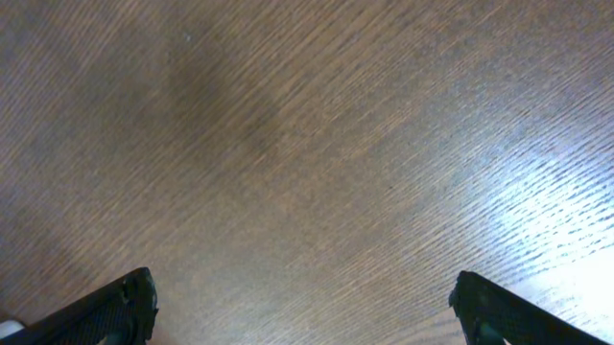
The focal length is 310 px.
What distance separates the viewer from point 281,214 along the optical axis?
0.191 meters

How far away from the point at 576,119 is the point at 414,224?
0.100 meters

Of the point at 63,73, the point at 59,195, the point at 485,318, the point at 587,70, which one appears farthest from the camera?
the point at 59,195

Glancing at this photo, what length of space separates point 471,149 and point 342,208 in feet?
0.260

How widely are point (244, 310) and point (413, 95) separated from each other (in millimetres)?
175

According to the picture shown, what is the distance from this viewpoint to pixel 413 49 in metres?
0.161

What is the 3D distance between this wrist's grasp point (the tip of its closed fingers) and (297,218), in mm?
96

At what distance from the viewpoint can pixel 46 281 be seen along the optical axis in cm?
22.2

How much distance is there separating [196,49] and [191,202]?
9.1 centimetres

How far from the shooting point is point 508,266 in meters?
0.186

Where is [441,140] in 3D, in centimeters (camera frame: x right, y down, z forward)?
(7.6, -1.7, 17.1)

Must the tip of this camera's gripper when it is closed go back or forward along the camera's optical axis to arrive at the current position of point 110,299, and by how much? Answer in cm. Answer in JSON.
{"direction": "back", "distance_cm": 2.2}

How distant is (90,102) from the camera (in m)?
0.185

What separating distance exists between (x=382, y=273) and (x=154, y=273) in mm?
152

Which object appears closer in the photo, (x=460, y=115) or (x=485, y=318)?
(x=485, y=318)

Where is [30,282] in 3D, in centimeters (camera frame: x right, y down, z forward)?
(-19.9, 8.1, 22.4)

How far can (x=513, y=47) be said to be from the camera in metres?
0.156

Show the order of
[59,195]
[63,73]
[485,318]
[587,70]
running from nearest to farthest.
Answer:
[485,318], [587,70], [63,73], [59,195]

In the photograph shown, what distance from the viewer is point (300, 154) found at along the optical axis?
0.181 meters

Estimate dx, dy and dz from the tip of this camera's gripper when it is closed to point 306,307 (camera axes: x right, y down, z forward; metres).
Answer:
(0.002, 0.055, 0.111)

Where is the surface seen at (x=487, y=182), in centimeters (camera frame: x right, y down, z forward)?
(10.4, 0.6, 17.5)

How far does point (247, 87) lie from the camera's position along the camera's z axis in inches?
6.84

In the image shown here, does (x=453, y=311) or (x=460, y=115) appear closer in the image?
(x=460, y=115)

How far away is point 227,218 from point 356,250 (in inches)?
3.25

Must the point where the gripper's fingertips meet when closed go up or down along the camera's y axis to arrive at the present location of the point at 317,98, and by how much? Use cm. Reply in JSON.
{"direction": "up", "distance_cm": 7.5}

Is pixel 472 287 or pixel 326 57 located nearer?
pixel 472 287

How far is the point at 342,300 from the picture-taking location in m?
0.202
